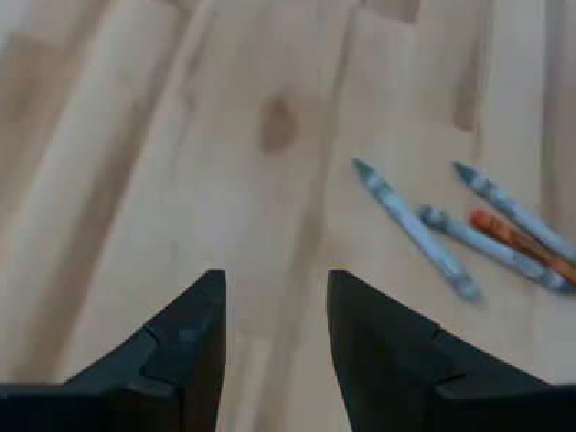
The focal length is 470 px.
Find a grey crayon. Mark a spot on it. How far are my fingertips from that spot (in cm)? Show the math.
Where the fingertips would meet: at (282, 294), depth ~ 11.0 cm
Grey crayon: at (384, 194), depth ~ 24.6 cm
Ahead = object depth - fingertip depth = 24.6 - 11.0 = 13.6 cm
Right of the fingertips ~ 6.7 cm
Down from the fingertips ~ -2.9 cm
Total distance = sqrt(ahead**2 + right**2 + down**2) = sqrt(13.6**2 + 6.7**2 + (-2.9)**2) = 15.4 cm
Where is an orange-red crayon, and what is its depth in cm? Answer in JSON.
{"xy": [489, 224], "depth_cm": 24.8}
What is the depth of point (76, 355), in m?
0.20
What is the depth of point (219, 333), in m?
0.08
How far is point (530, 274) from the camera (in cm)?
24.4
